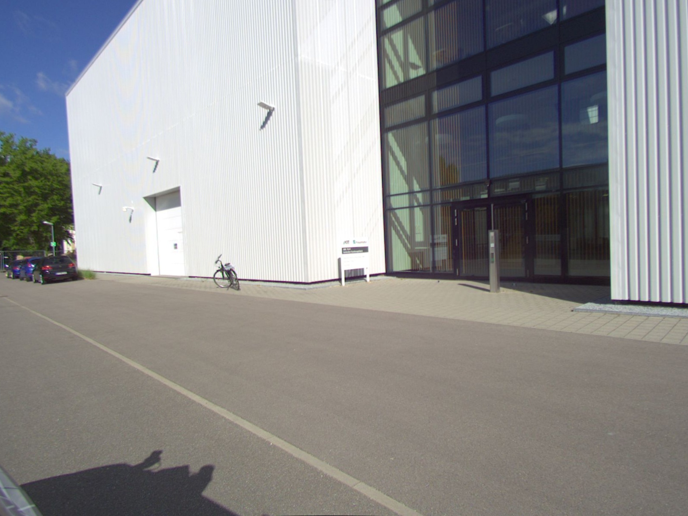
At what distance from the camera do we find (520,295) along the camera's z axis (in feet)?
32.3

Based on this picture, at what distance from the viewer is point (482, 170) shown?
1353 cm

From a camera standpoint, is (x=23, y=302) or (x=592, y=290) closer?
(x=592, y=290)

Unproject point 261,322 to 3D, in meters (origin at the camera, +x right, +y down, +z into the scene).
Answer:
(-1.61, 1.21, 8.30)

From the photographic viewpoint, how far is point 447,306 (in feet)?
28.6

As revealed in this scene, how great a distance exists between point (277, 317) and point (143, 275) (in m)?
19.0

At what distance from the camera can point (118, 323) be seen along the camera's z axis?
9095 millimetres

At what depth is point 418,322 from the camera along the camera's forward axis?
734 cm

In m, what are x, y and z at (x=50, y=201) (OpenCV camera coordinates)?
(-32.19, -6.04, 46.16)

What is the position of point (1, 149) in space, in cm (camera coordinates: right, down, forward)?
(-4058, -1247, 4957)

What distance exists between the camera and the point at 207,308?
410 inches

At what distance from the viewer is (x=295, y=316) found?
28.3 ft

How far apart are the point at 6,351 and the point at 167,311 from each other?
3749 millimetres

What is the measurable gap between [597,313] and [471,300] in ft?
8.22

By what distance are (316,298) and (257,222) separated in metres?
5.80

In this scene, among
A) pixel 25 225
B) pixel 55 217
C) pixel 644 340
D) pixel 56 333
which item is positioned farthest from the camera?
pixel 55 217

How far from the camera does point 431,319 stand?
753cm

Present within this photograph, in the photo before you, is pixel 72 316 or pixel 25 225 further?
pixel 25 225

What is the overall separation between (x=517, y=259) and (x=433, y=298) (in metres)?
4.10

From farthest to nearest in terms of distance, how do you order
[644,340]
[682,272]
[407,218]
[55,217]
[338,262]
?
[55,217]
[407,218]
[338,262]
[682,272]
[644,340]

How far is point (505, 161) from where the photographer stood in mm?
12890

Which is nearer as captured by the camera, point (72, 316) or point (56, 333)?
point (56, 333)

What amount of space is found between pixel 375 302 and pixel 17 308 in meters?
11.3
